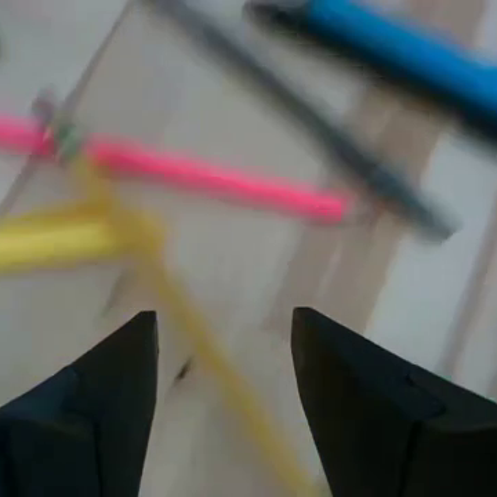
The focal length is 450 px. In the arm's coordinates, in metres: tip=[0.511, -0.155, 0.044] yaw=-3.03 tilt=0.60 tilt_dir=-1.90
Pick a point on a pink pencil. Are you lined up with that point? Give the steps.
Pink pencil: at (13, 133)
Going straight down, the gripper lands at: (185, 333)
Offset right in the image ~ -0.057 m
Offset up in the image ~ 0.063 m
Image right, in the arm's axes = (cos(yaw), sin(yaw)) = (cos(-3.03), sin(-3.03)) = (-0.994, -0.111)
Image up, in the arm's axes = (-sin(yaw), cos(yaw)) = (0.111, -0.994)
Move = offset right * image right + offset up * image up = -0.057 * (-0.994, -0.111) + 0.063 * (0.111, -0.994) = (0.064, -0.056) m
New position = tip + move = (0.511, -0.155) + (0.064, -0.056) = (0.575, -0.211) m
Length of the move = sqrt(0.064**2 + (-0.056)**2) = 0.085 m
Lined up (within 0.02 m)? 0.085 >= 0.02, so no
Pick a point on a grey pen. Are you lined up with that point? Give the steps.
Grey pen: at (387, 185)
Going straight down, the gripper lands at: (185, 333)
Offset right in the image ~ 0.080 m
Offset up in the image ~ 0.057 m
Image right, in the arm's axes = (cos(yaw), sin(yaw)) = (cos(-3.03), sin(-3.03)) = (-0.994, -0.111)
Image up, in the arm's axes = (-sin(yaw), cos(yaw)) = (0.111, -0.994)
Move = offset right * image right + offset up * image up = 0.080 * (-0.994, -0.111) + 0.057 * (0.111, -0.994) = (-0.073, -0.066) m
New position = tip + move = (0.511, -0.155) + (-0.073, -0.066) = (0.438, -0.221) m
Length of the move = sqrt((-0.073)**2 + (-0.066)**2) = 0.098 m
Lined up (within 0.02 m)? 0.098 >= 0.02, so no
